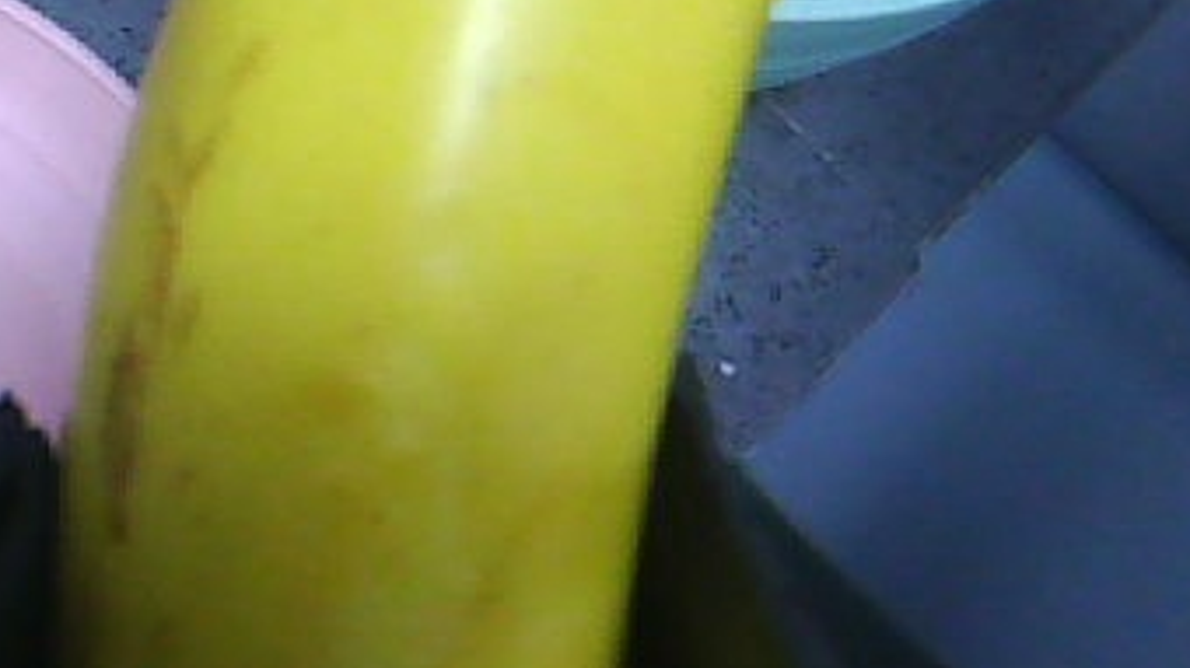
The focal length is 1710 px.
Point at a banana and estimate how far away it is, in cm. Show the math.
Position in the image: (453, 68)
Edge pixels: (123, 168), (688, 290)
Size in pixels = sqrt((688 - 123)^2 + (290 - 168)^2) = 578 px
Real size ≈ 3.6 cm
Distance from the camera = focal length * real size / size in pixels = 1710 * 3.6 / 578 = 10.7 cm
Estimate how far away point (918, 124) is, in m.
0.345
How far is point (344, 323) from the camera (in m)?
0.097
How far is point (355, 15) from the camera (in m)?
0.099
